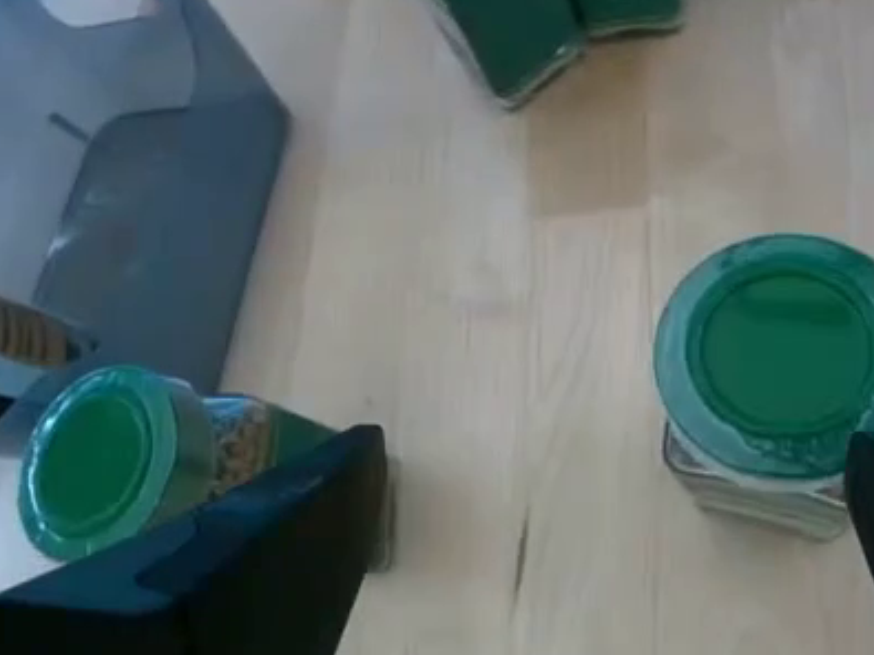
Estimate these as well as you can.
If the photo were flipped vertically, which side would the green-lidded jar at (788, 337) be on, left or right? right
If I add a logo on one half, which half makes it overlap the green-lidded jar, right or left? right
